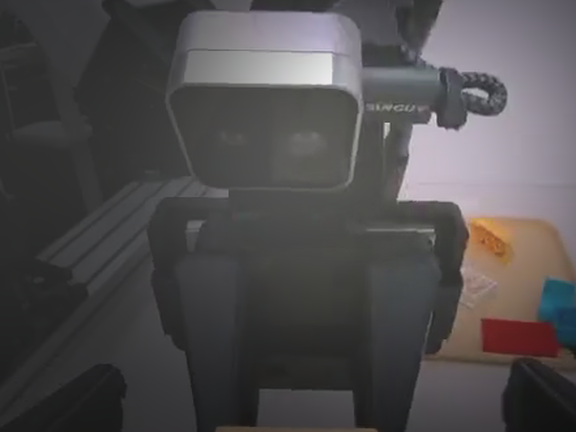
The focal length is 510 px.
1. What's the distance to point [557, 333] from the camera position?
About 46.0 cm.
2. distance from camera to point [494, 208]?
About 72.1 cm.
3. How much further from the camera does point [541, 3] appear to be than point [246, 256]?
About 50.9 cm.
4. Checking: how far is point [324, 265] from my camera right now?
About 15.1 cm.
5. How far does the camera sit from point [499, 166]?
About 77.3 cm.
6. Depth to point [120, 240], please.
About 65.9 cm.
